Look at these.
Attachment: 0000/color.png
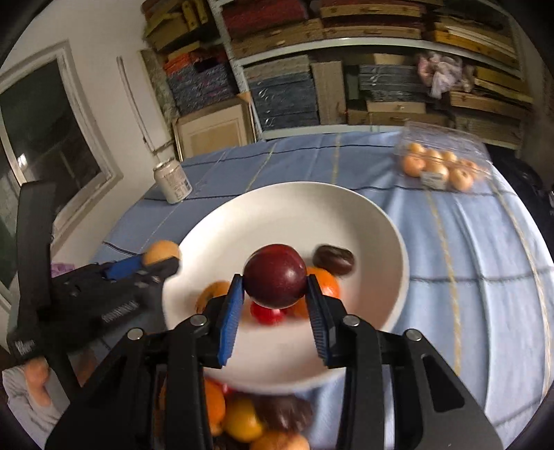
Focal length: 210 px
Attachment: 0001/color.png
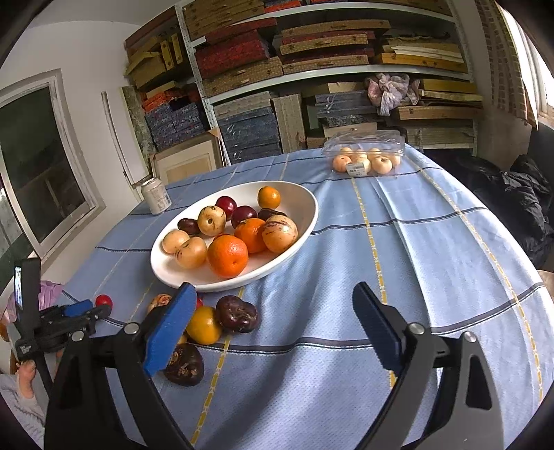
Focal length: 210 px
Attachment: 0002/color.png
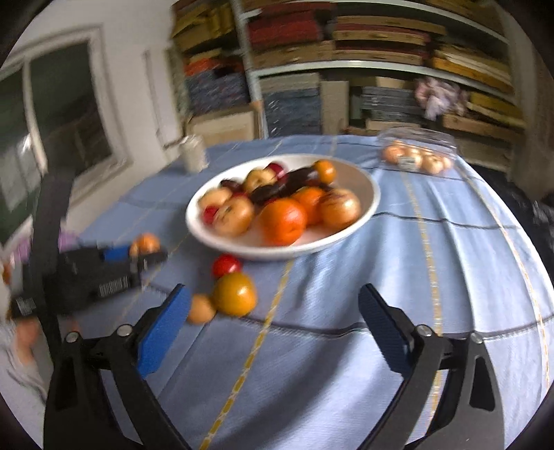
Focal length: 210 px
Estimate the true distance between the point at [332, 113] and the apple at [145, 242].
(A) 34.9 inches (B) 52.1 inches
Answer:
B
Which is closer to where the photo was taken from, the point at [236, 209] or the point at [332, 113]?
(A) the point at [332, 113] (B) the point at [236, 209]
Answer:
B
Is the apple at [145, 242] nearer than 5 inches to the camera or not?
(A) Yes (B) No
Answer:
B
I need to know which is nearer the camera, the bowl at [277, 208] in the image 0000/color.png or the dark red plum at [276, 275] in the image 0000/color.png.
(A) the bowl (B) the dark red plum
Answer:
B
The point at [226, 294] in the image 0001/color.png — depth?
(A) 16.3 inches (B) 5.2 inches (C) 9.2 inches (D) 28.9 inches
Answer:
C
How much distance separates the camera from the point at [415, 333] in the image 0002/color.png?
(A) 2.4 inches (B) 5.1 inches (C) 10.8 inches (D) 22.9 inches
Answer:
A
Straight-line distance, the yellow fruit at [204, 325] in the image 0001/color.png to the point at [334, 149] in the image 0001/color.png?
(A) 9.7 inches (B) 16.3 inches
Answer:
B
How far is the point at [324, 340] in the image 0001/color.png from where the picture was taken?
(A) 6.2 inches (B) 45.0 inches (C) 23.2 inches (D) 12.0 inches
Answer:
A
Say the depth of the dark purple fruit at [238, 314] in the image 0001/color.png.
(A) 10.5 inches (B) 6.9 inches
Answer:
B
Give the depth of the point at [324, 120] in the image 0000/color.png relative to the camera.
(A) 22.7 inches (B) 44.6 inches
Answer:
B
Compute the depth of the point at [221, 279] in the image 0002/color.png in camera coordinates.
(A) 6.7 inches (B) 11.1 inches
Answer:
A
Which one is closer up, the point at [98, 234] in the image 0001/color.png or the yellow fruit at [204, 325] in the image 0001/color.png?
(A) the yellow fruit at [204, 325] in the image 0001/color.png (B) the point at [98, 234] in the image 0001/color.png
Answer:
A
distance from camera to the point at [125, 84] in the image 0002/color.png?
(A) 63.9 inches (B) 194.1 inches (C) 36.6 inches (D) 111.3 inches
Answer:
C
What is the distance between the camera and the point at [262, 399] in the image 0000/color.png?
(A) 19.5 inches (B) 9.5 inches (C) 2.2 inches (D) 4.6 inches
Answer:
D
